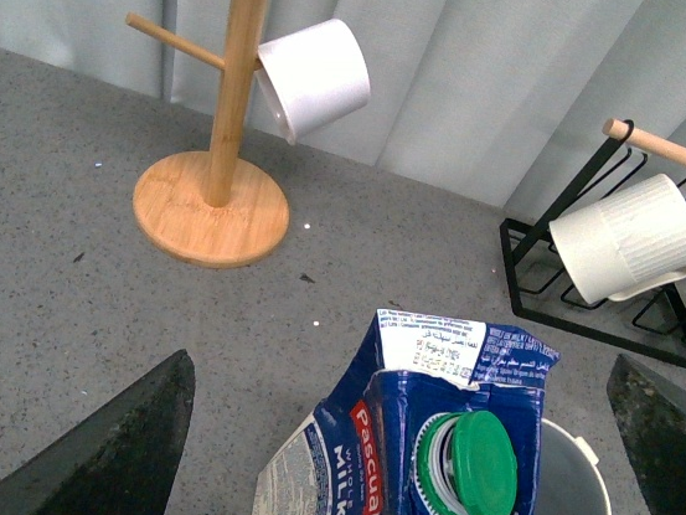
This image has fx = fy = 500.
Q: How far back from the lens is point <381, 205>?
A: 0.523 m
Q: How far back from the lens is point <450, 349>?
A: 0.151 m
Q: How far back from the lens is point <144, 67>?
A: 0.498 m
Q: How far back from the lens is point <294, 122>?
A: 0.349 m
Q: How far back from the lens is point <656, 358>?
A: 0.503 m
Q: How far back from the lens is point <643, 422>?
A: 0.087 m
